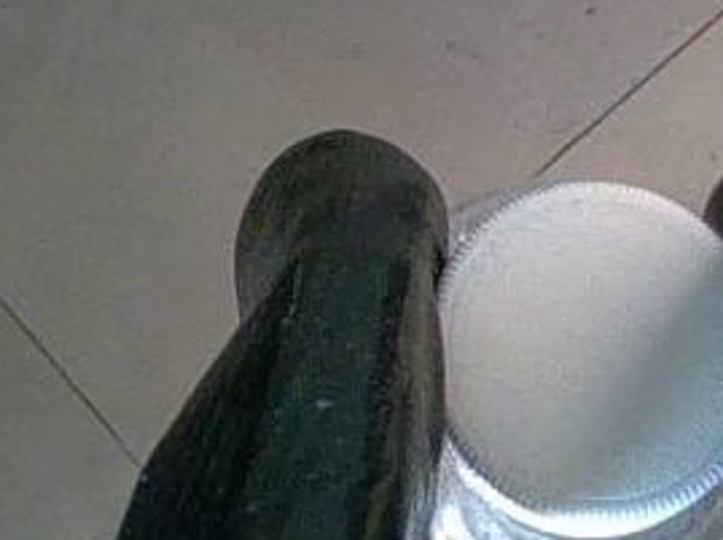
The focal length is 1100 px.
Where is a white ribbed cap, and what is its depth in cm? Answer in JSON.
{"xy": [600, 334], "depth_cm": 8.8}
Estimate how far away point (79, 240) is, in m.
0.71
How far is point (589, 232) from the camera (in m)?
0.09
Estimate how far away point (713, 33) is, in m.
0.66
